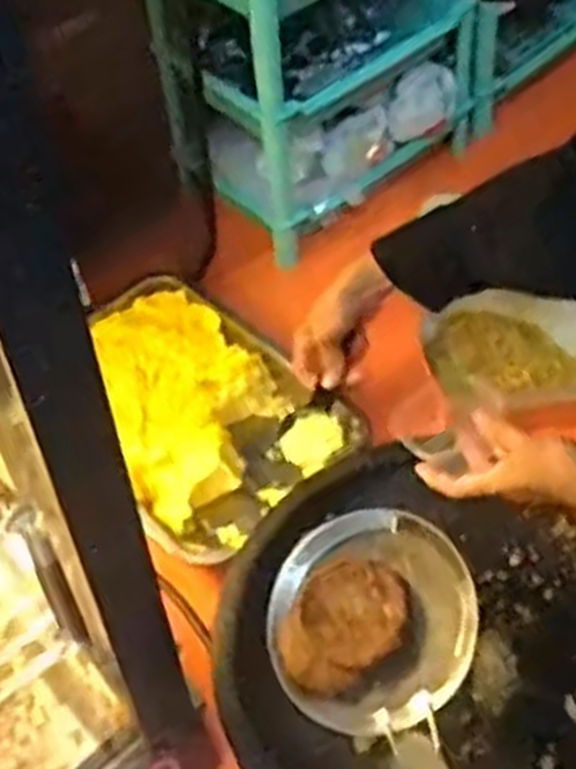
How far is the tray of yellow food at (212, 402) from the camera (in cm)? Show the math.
Edges: (95, 308), (266, 514)
Real size ≈ 24.5 cm
Size in pixels = √((266 − 95)² + (514 − 308)²) = 268 px
Focal length ≈ 1040 px
Depth = focal length × real size ÷ size in pixels = 1040 × 24.5 ÷ 268 = 95.1 cm
